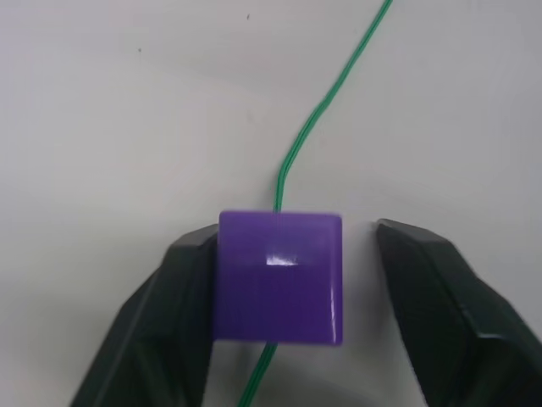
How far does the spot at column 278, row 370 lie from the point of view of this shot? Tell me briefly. 3 inches from the camera.
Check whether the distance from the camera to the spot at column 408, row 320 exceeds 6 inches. no
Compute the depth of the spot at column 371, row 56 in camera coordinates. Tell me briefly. About 5 inches from the camera.
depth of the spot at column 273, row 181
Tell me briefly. It's roughly 4 inches from the lens.
